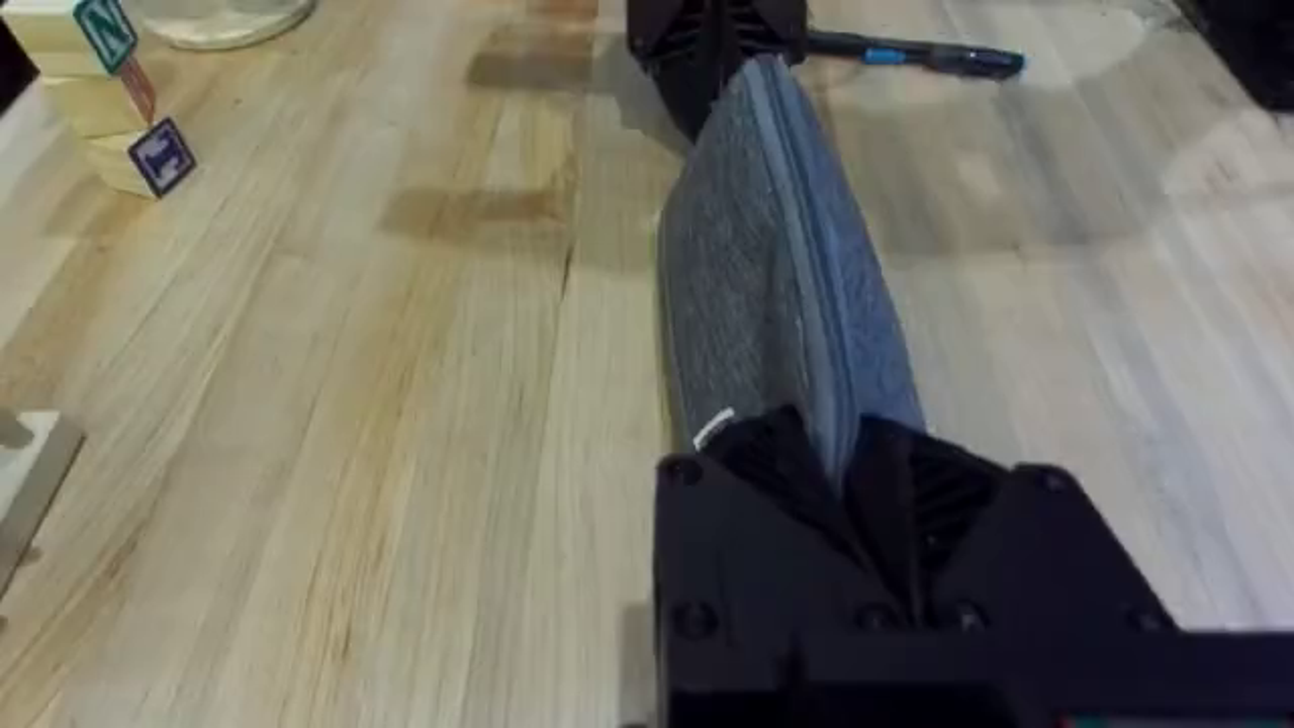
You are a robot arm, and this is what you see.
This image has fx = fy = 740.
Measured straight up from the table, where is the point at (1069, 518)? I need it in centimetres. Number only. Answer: 15.2
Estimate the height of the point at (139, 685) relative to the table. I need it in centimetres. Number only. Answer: 0.0
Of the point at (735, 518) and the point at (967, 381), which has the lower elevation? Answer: point at (967, 381)
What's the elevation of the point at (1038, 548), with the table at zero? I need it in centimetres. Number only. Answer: 15.5
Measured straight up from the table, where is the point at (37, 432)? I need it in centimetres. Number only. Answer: 1.7
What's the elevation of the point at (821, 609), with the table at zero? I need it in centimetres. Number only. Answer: 15.8
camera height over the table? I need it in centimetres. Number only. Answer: 24.2
